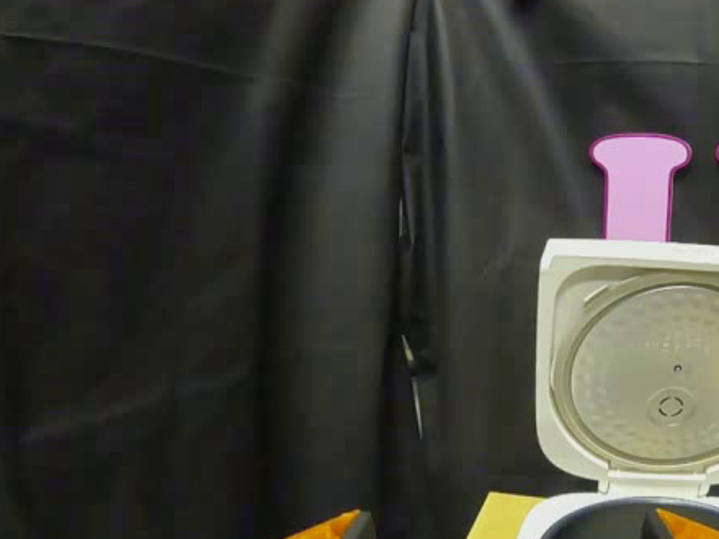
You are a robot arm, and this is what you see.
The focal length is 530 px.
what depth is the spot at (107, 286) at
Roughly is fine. 46 cm
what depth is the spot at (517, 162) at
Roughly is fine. 72 cm
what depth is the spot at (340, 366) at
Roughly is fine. 68 cm
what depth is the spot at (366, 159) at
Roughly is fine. 70 cm
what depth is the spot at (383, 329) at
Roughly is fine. 71 cm
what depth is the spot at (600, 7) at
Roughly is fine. 67 cm
